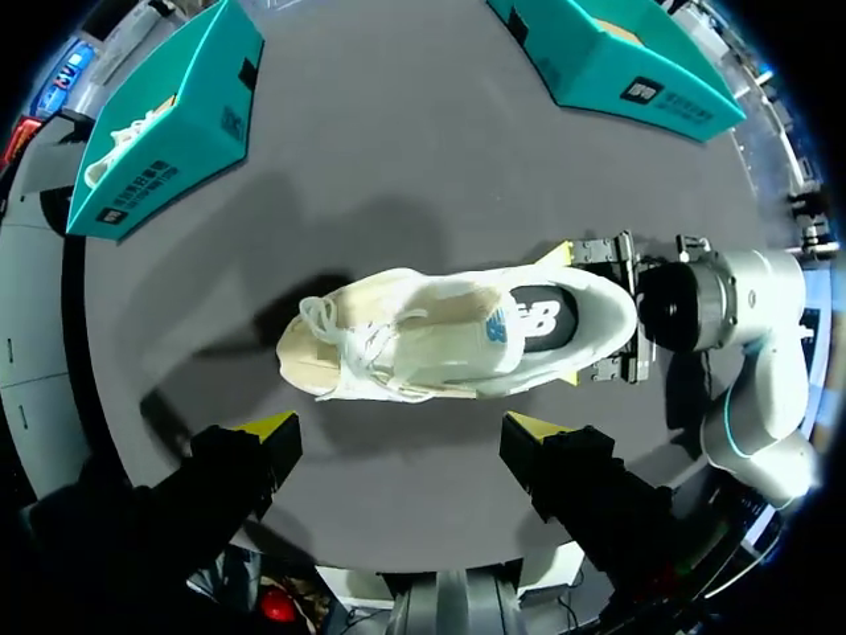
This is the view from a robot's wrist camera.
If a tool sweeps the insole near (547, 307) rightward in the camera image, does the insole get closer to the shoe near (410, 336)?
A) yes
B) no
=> B) no
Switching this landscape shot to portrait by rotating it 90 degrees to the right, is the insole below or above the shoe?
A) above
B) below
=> B) below
